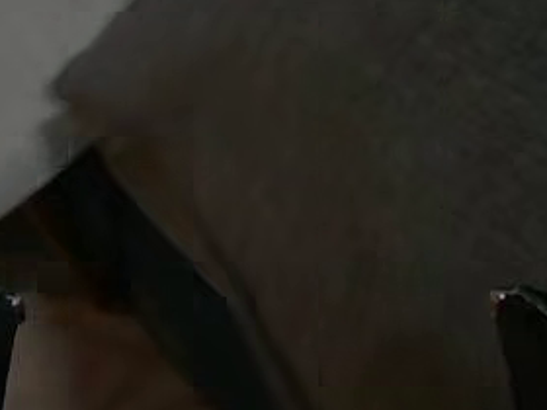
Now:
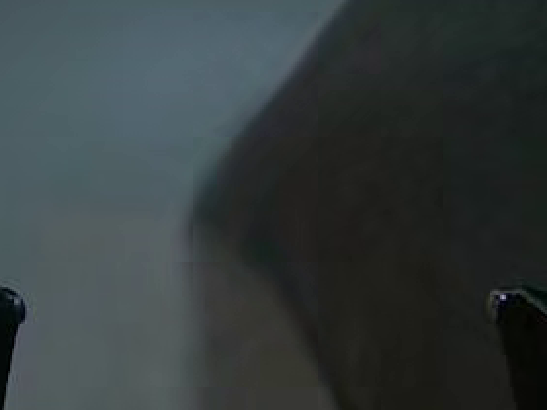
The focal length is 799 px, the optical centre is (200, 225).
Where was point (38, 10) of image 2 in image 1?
out of view
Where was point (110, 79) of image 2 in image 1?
out of view
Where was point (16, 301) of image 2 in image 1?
on the gripper
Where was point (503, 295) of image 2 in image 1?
on the gripper
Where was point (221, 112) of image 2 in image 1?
out of view
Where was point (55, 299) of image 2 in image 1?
out of view
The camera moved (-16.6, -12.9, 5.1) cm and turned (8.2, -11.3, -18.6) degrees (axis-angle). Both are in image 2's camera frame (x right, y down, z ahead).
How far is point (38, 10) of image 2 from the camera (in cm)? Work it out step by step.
Match in image 1: out of view, so can't triangulate
Depth by eye ≈ 48.5 cm
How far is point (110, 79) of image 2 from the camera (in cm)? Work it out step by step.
Match in image 1: out of view, so can't triangulate
Depth by eye ≈ 50.1 cm
